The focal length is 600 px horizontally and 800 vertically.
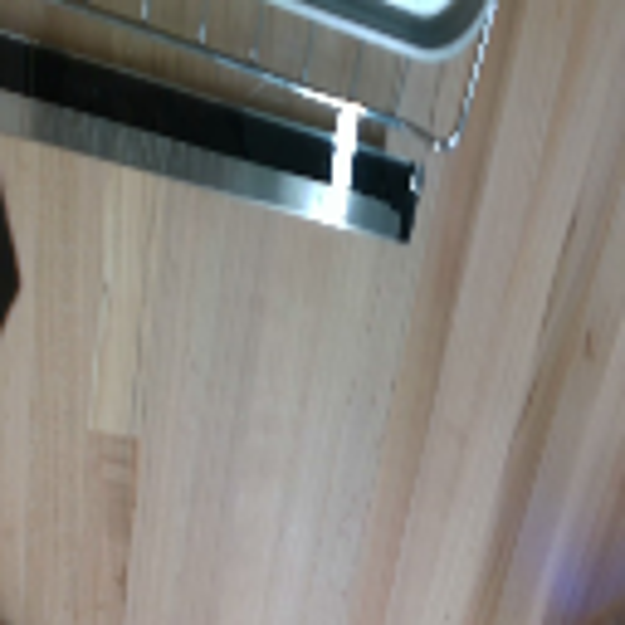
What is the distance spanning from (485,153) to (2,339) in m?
0.299

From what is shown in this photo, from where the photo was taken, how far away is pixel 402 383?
16.36 inches

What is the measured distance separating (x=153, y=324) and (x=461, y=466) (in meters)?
0.236

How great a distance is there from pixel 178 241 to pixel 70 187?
6.1 cm

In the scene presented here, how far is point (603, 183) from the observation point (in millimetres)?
395

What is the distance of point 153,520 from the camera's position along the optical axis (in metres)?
0.419

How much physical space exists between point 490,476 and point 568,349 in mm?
90

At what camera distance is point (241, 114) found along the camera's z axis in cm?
32.8

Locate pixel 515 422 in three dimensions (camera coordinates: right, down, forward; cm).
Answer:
(14.7, 6.1, 44.2)

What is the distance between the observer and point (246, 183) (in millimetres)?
339

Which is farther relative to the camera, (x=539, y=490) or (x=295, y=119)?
(x=539, y=490)

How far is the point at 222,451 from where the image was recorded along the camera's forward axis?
0.408 metres

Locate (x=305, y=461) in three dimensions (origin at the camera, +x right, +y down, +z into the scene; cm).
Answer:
(-0.6, 7.9, 42.4)

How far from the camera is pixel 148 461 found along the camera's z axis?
401mm

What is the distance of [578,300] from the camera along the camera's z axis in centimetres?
41.9

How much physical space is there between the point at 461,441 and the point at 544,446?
0.216 feet

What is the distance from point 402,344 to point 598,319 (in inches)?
5.57

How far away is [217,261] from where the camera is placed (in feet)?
1.188

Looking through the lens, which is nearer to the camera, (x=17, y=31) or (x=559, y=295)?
(x=17, y=31)

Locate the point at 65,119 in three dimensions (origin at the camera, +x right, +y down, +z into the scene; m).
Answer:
(-0.127, -0.074, 0.313)
